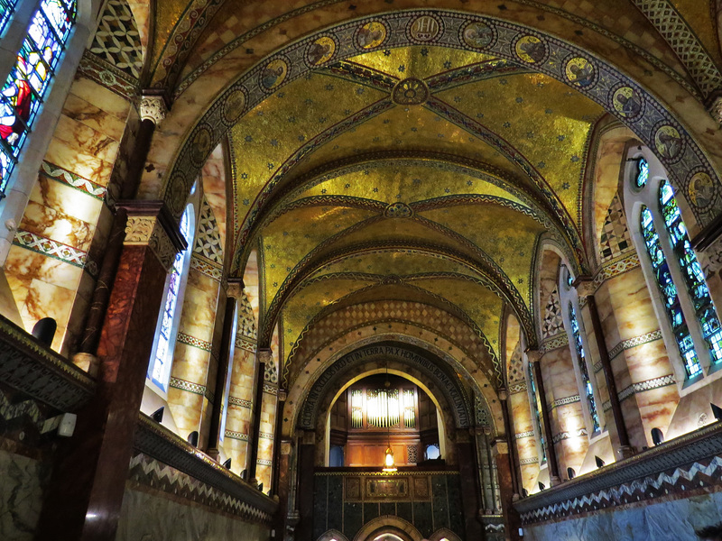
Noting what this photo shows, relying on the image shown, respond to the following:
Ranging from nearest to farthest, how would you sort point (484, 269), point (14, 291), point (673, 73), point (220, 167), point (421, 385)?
1. point (14, 291)
2. point (673, 73)
3. point (220, 167)
4. point (484, 269)
5. point (421, 385)

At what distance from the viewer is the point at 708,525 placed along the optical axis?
692 centimetres

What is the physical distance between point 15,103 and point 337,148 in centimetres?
705

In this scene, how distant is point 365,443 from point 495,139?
1793cm

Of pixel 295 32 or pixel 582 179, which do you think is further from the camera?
pixel 582 179

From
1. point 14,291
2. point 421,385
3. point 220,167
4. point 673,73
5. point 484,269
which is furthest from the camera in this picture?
point 421,385

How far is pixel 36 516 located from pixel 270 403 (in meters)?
12.4

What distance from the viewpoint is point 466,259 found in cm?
1494

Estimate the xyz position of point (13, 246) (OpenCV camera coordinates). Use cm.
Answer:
(-318, -22, 509)

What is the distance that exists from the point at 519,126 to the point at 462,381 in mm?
12520

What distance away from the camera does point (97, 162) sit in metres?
6.02

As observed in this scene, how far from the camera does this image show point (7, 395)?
4.07 metres

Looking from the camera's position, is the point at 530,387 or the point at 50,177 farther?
the point at 530,387

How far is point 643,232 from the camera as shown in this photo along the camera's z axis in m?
9.71

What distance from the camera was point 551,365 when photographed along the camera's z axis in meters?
13.5

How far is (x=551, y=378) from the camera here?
13469 millimetres

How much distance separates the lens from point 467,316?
59.7 feet

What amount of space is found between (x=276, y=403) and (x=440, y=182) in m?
8.35

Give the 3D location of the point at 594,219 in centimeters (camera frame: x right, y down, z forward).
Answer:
(445, -97, 1062)

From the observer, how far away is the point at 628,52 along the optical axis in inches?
297

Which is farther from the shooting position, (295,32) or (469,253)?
(469,253)

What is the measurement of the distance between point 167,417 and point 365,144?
258 inches

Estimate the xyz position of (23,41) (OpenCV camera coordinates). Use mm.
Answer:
(-2943, -1992, 4844)
